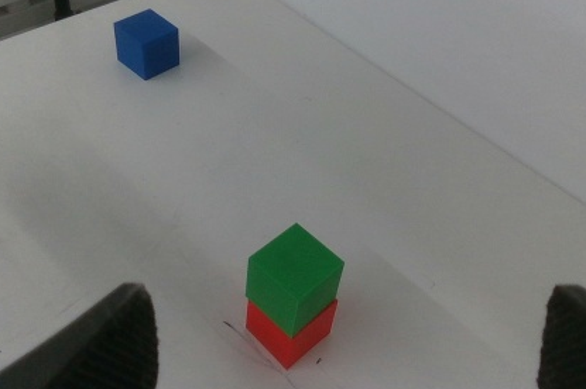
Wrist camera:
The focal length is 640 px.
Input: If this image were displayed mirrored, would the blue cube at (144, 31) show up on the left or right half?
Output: Right
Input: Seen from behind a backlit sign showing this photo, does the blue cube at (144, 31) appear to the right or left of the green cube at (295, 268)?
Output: Right
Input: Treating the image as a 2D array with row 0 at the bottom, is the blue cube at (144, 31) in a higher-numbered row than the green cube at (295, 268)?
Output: Yes
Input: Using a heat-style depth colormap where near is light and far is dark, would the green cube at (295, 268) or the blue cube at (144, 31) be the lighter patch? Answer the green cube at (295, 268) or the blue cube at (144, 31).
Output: The green cube
